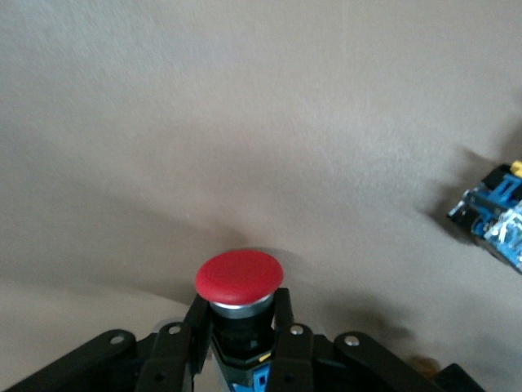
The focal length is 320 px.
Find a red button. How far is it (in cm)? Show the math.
Pixel: (241, 277)
Edges: (196, 277), (282, 277)
Size in the image = 282 - 196 = 86 px
True size ~ 4.0 cm
Depth = focal length * true size / size in the image = 320 * 4.0 / 86 = 14.9 cm
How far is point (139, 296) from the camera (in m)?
0.164
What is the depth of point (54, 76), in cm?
13.0
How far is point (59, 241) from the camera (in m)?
0.151
